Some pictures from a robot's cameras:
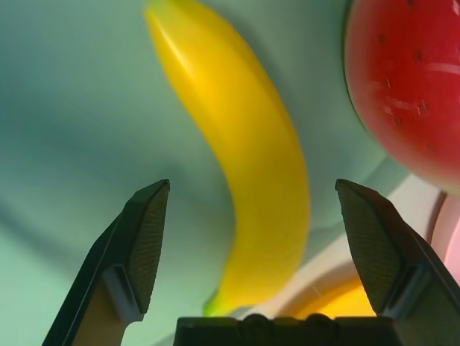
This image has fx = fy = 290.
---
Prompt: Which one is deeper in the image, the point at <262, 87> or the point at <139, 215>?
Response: The point at <262, 87>

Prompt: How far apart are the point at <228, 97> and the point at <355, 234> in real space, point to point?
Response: 0.070 m

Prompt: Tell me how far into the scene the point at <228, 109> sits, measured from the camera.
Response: 0.116 m

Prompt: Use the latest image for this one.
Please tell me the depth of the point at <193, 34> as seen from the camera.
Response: 0.104 m

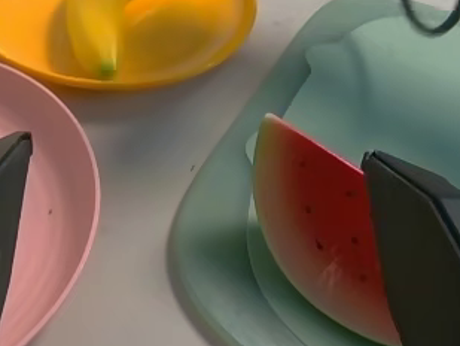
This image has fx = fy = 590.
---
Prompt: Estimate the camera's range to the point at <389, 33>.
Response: 0.392 m

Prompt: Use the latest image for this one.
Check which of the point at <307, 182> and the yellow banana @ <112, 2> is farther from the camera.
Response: The yellow banana @ <112, 2>

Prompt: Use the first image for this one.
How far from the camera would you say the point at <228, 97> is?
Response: 0.115 m

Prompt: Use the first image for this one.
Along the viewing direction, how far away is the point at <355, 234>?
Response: 0.108 m

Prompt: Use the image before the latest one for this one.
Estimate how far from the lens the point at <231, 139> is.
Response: 0.121 m

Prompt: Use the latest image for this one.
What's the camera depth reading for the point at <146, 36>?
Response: 0.349 m

